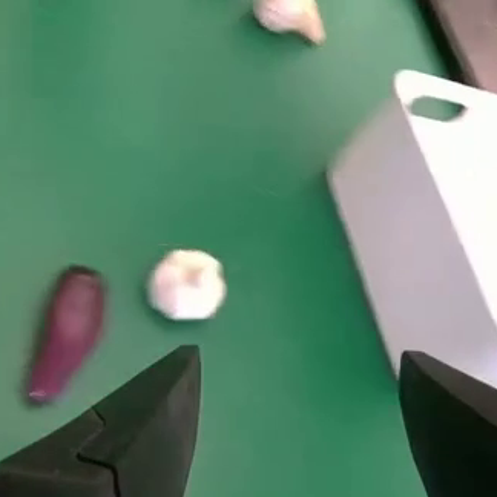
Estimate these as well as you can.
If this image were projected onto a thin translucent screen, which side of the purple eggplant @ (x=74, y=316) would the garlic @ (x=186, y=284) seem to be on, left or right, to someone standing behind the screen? Left
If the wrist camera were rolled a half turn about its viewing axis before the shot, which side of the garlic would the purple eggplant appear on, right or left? Right
